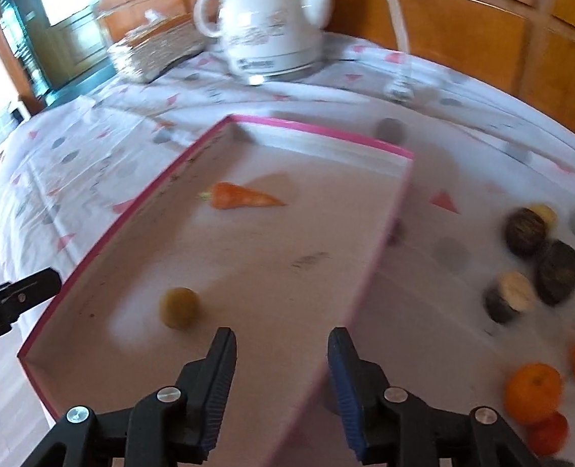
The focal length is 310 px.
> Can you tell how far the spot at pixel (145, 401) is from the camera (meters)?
The camera is 0.068m from the spot at pixel (145, 401).
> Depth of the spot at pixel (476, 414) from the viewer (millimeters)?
Approximately 62mm.
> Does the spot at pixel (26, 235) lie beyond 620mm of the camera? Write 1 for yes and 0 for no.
0
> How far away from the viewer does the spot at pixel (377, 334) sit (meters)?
Depth: 0.179m.
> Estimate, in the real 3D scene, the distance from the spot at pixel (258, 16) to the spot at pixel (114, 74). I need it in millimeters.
I'd say 521mm.
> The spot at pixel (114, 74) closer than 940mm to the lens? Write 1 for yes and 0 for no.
1
